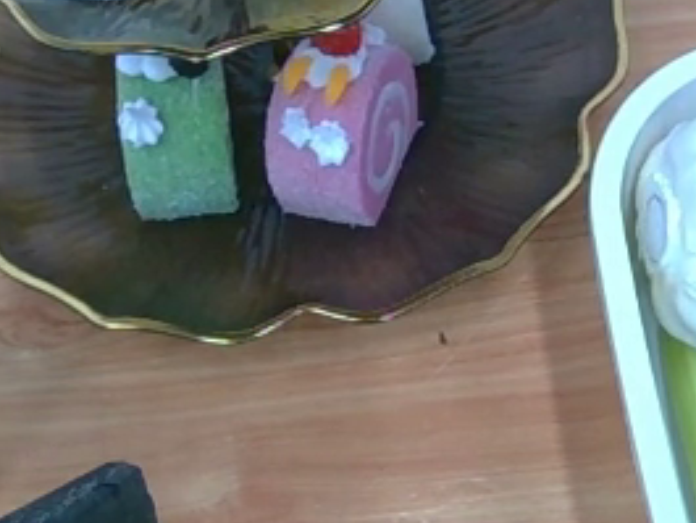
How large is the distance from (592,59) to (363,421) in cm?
15.0

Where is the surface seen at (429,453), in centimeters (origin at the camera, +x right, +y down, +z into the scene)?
(2.8, 6.3, 36.8)

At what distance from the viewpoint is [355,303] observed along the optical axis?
0.357 m

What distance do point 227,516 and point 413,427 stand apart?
6.7 centimetres

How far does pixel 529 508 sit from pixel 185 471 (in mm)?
113

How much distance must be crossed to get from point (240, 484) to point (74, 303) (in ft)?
0.254

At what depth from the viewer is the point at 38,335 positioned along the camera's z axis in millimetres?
401

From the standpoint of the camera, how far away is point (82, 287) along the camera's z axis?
1.215 ft

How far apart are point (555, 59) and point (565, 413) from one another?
0.422 feet

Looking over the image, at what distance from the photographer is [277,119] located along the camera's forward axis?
14.79 inches

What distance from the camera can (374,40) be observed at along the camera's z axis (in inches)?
15.07

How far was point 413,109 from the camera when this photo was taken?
1.340 feet

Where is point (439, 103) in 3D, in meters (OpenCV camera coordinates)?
(0.035, -0.058, 0.422)

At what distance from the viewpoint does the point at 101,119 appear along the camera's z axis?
0.428m

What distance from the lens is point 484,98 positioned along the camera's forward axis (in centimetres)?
41.5

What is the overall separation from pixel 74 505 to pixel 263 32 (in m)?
0.160

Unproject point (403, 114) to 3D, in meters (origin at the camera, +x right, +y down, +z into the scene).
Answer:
(0.021, -0.051, 0.401)

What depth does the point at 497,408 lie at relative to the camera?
1.223ft
